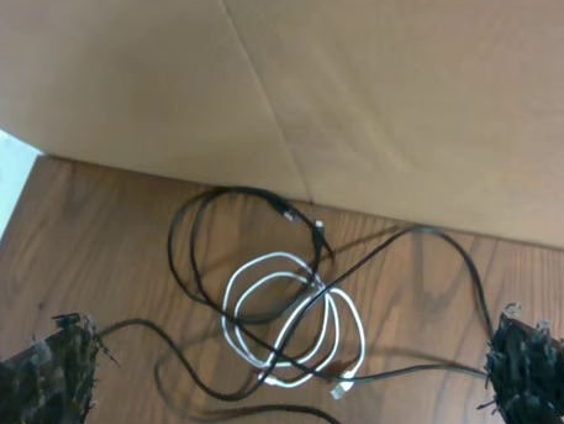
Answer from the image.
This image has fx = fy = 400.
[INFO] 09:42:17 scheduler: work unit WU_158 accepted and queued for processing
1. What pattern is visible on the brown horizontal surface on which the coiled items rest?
The surface shows a streaked wood grain pattern.
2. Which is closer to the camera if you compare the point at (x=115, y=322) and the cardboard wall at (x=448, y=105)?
the cardboard wall at (x=448, y=105)
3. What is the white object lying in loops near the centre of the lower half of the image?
A coiled cable
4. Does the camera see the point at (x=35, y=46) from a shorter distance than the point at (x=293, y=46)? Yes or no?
no
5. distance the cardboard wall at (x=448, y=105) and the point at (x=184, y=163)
30.3 cm
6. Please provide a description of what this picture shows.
The picture shows black and white cables lying in loops on a wood-grained surface beside a tan cardboard wall, with dark, rough-textured gripper fingers at the lower left and right edges.
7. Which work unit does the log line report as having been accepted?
WU_158
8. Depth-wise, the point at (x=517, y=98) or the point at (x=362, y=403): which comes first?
the point at (x=517, y=98)
